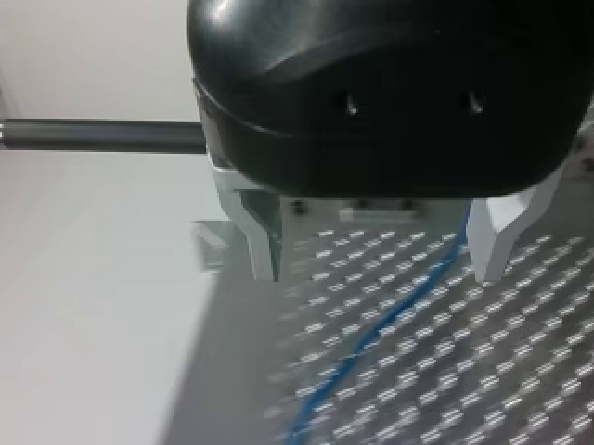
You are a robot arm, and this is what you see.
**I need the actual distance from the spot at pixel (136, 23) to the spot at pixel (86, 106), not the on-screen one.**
About 333 millimetres.

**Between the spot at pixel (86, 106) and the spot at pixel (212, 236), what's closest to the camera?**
The spot at pixel (212, 236).

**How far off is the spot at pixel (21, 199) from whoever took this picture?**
About 1497 millimetres.

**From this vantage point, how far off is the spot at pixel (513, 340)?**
About 294 millimetres.

